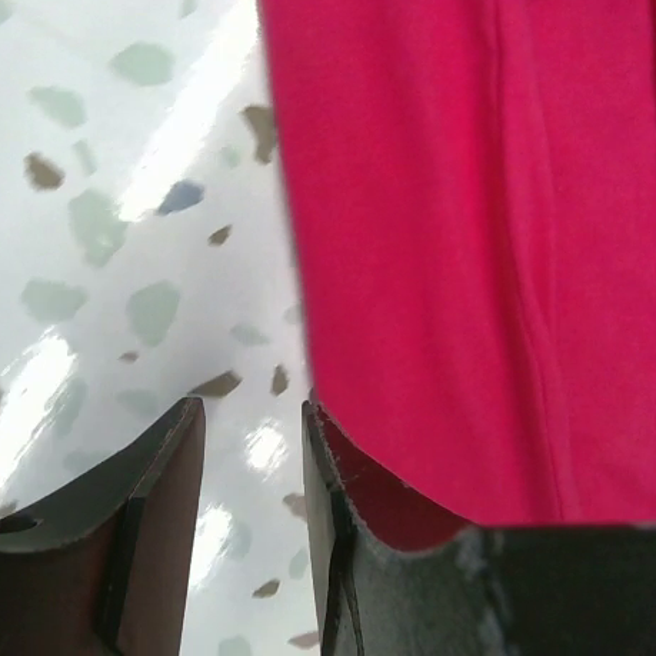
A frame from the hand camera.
How far must the jaws travel forward to reach the level of the cloth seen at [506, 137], in cm?
9.8 cm in the pointing direction.

Is the cloth located at the right of the gripper, in this picture?
Yes

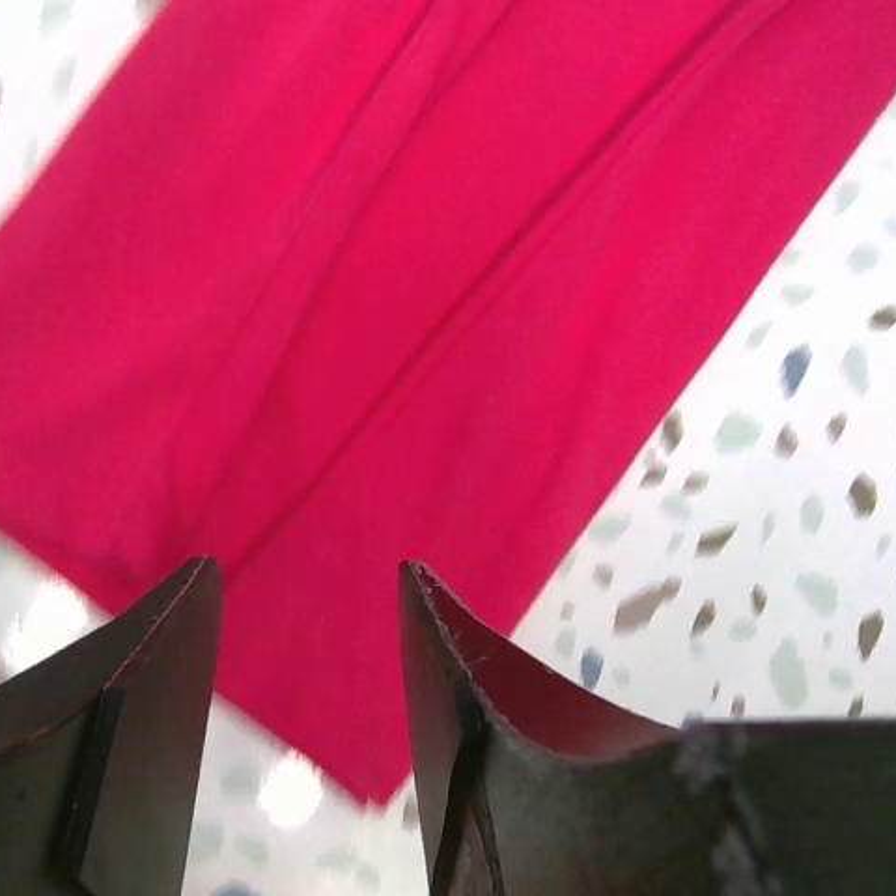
How far must the jaws travel forward to reach the level of the cloth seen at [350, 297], in cm?
13.5 cm in the pointing direction.

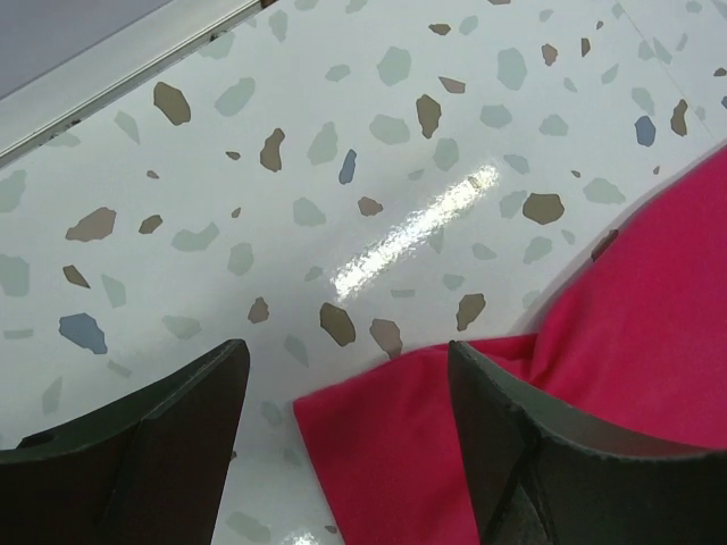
How far must the jaws travel forward to reach the level of the cloth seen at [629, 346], in cm?
3.2 cm in the pointing direction.

